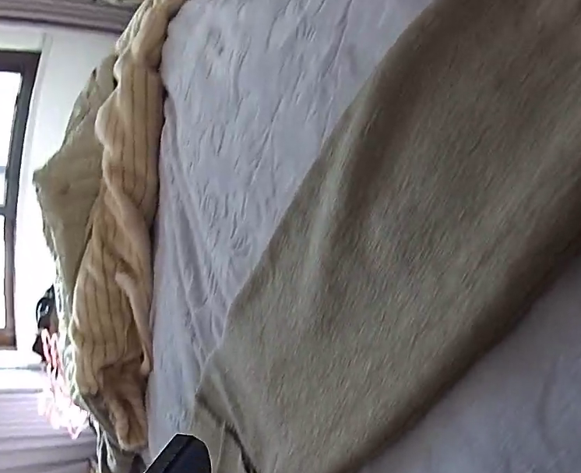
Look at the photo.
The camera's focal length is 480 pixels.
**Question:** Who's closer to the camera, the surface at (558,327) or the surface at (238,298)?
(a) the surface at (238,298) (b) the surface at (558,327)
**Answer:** b

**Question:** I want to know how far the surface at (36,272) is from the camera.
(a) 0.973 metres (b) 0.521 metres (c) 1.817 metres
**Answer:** c

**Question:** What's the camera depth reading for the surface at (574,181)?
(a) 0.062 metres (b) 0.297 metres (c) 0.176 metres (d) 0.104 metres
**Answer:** d

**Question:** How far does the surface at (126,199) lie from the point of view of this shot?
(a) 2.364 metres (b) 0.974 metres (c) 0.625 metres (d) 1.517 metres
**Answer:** c

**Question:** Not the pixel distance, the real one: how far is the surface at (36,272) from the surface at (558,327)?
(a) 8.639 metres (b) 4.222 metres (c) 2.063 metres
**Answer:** c

